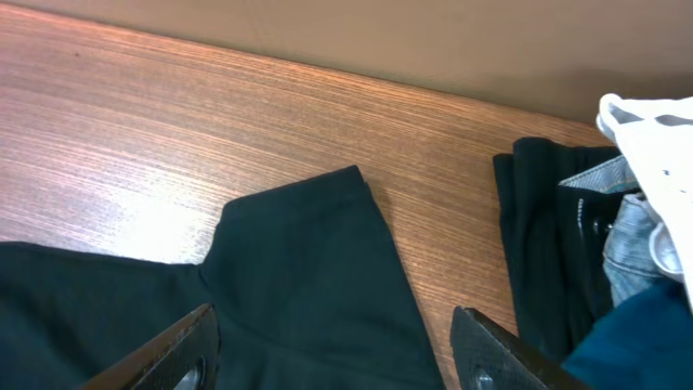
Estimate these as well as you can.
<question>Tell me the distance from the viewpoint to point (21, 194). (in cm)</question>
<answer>30.4 cm</answer>
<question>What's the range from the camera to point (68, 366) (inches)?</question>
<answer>9.8 in</answer>
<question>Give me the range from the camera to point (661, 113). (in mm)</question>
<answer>175 mm</answer>
